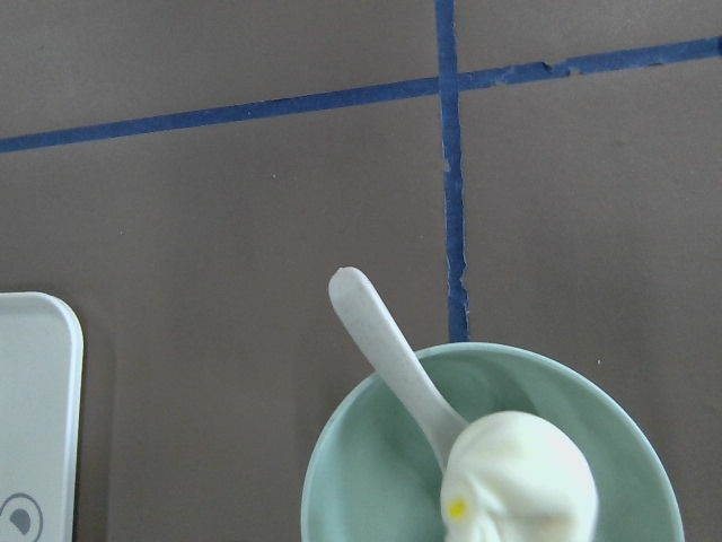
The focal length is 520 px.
[request] Guess how far point (156, 42) is from the lens.
[reply] Approx. 0.324m.
[request] Estimate the camera's range to point (239, 189).
[reply] Approx. 0.297m.
[request] Would you say point (513, 98) or point (80, 218) is farther from the camera?
[reply] Point (80, 218).
[request] Point (156, 42) from point (239, 189), distance?
[reply] Approx. 0.115m.
